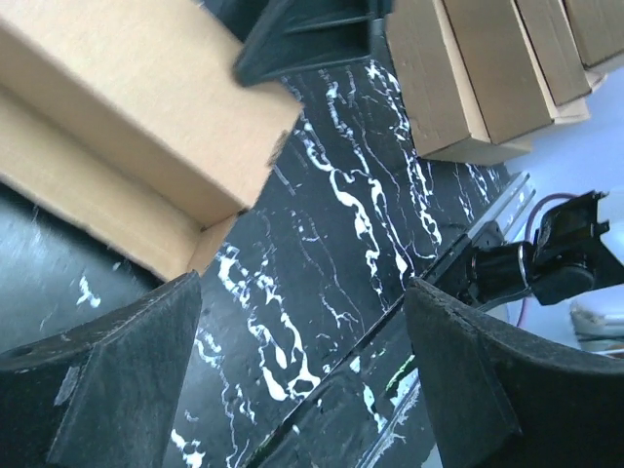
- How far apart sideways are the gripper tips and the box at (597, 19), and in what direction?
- 10.6 inches right.
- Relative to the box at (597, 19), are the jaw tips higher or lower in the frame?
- Lower.
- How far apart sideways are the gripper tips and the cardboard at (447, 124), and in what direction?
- 6.0 inches right.
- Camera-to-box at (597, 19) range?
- 13.8 inches.
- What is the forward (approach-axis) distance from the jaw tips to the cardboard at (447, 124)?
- 10.8 inches.
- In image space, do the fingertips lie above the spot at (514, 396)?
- Yes.
